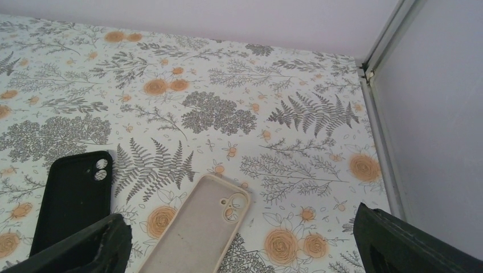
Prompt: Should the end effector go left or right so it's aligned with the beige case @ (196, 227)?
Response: In this image, the beige case sits on the gripper's left.

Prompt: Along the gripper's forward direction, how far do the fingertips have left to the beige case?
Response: The axial distance from the jaws to the beige case is 15 cm.

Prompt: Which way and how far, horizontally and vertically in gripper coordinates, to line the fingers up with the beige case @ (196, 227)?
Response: The in-plane displacement from the gripper axis to the beige case @ (196, 227) amounts to 6 cm to the left and 15 cm down.

